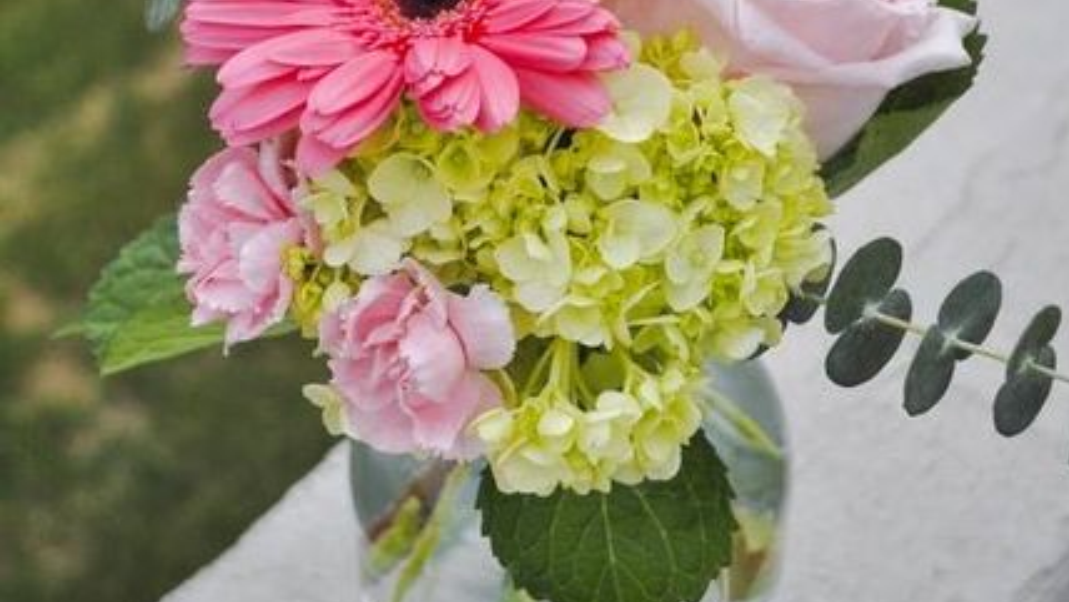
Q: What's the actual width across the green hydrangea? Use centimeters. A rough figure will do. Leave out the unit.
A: 10
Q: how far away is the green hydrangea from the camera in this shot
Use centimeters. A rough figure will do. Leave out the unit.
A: 63
